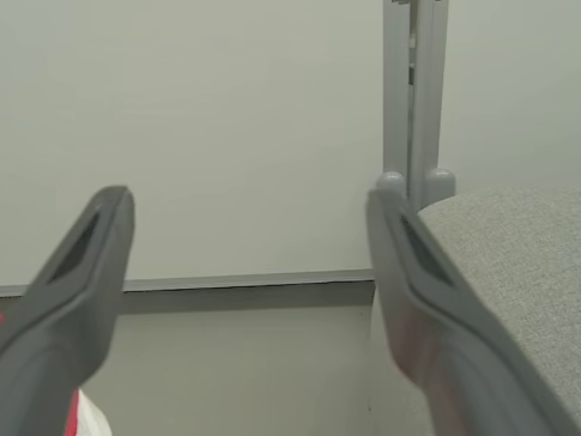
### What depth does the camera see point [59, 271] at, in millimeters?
Looks like 88 millimeters.

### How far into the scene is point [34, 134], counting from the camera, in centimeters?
Close to 77.4 centimeters.

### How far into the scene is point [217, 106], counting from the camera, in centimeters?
The camera is 76.5 centimeters from point [217, 106].

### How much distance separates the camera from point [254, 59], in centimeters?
73.6 centimeters.

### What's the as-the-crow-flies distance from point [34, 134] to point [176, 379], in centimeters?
About 39.0 centimeters apart.

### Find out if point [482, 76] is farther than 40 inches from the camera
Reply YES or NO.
NO

